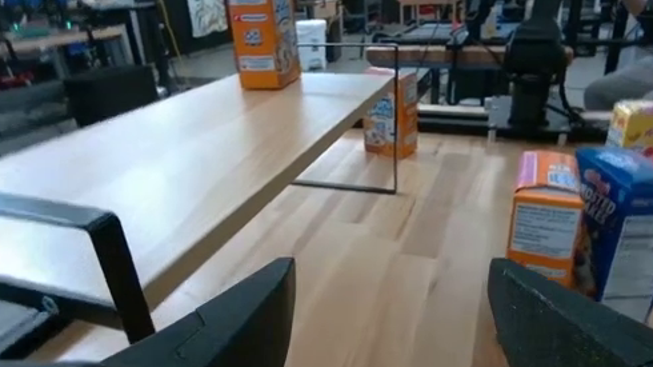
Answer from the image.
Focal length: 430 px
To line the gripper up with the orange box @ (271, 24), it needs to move 9.4 cm to the left.
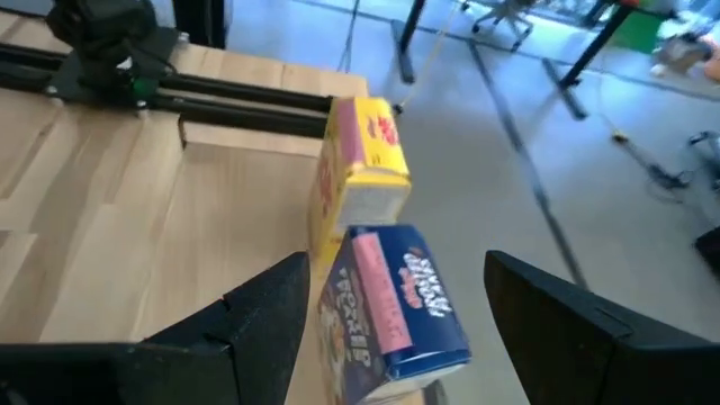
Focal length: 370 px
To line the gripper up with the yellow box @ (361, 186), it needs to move 1.4 cm to the left.
